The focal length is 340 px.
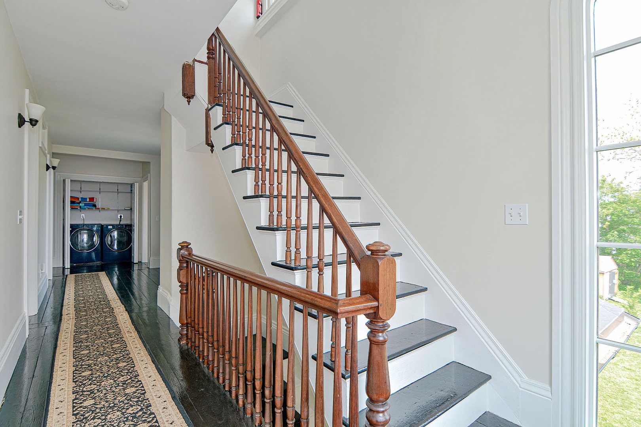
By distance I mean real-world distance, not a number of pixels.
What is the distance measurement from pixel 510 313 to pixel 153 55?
11.1 feet

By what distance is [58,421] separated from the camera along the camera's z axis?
5.97ft

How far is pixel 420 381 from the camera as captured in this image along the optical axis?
1845mm

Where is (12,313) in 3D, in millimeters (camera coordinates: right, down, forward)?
(-2374, 771, 2600)

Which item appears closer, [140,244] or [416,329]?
[416,329]

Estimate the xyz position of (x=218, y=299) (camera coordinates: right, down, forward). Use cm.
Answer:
(-70, 59, 231)

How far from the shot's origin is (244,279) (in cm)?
179

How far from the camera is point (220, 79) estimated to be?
3027mm

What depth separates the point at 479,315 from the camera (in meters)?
2.01

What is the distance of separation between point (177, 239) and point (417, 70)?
9.59 ft

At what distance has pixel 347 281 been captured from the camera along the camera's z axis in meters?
1.54

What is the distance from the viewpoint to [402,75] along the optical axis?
8.29ft

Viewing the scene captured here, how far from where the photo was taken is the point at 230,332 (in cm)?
221

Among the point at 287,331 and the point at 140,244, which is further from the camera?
the point at 140,244

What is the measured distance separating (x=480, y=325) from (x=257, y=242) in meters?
1.49

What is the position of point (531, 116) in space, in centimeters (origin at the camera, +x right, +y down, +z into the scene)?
(112, -52, 179)

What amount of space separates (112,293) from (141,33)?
368 cm

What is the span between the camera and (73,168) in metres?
7.20

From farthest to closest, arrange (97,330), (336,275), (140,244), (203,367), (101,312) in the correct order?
(140,244) > (101,312) > (97,330) > (203,367) > (336,275)

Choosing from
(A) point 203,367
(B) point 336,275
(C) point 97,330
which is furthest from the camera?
(C) point 97,330

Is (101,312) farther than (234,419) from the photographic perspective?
Yes

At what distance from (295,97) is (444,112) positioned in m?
1.96

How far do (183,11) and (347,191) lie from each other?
6.01 ft
